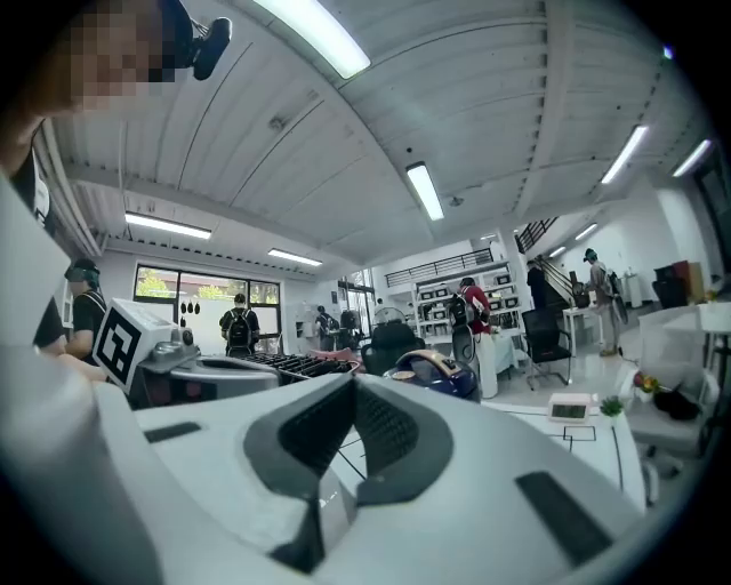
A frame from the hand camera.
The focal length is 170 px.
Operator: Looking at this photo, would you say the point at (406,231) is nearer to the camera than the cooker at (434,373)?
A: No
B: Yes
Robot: A
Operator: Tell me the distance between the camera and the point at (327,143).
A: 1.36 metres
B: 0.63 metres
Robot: A
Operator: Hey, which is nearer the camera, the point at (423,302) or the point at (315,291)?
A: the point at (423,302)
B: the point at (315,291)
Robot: A
